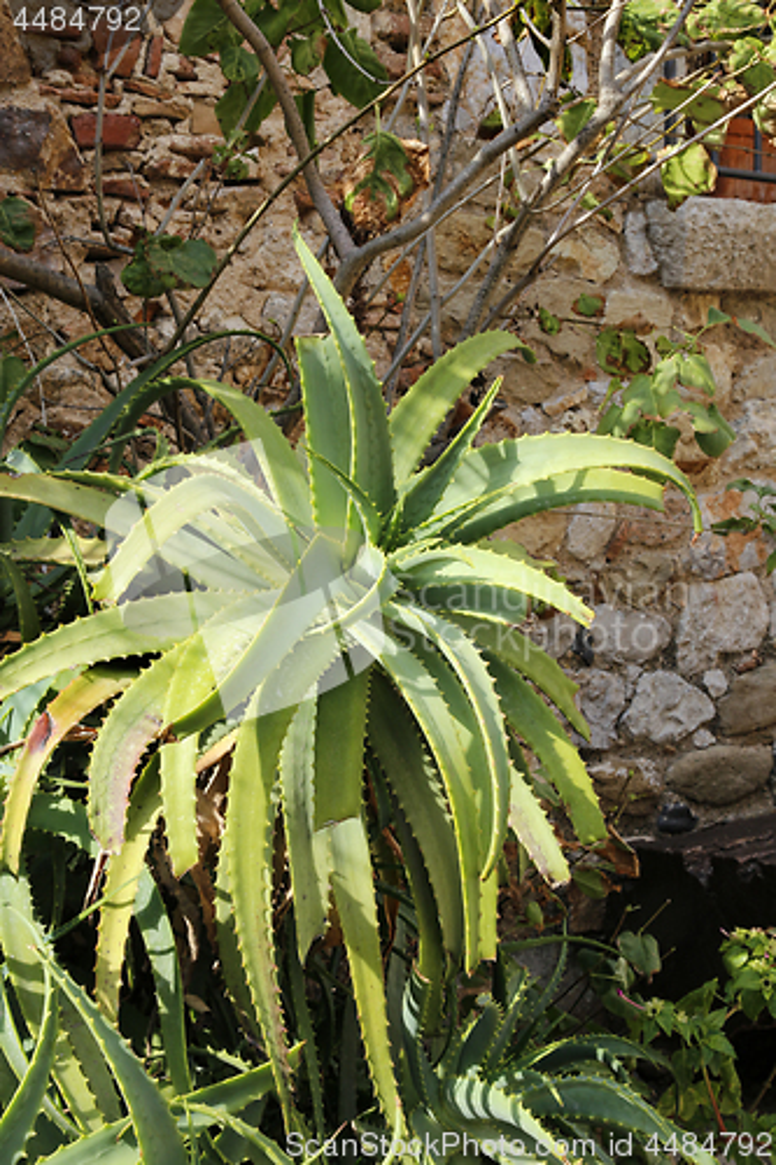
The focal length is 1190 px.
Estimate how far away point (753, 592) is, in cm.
239.9
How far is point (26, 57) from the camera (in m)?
1.849
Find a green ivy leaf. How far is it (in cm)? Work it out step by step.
Location: (168, 264)
Opposite edges: (122, 276), (215, 255)
Size in pixels = √((215 - 122)² + (276 - 255)²) = 95 px
Actual size ≈ 13.0 cm
Depth = focal length · actual size / size in pixels = 1190 · 13.0 / 95 = 162.8 cm
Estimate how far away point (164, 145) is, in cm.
194.7
